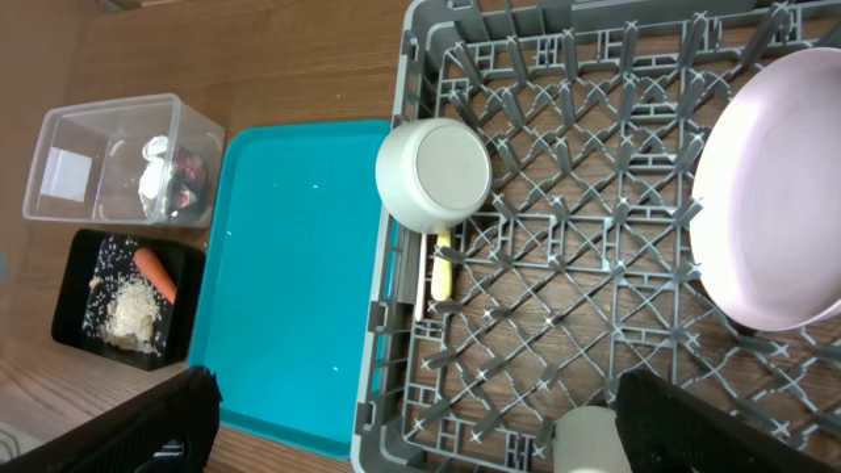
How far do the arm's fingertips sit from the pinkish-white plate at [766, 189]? 0.338 meters
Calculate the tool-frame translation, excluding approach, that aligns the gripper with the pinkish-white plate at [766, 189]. right by 0.253 meters and down by 0.027 meters
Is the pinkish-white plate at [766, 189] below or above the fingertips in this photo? above
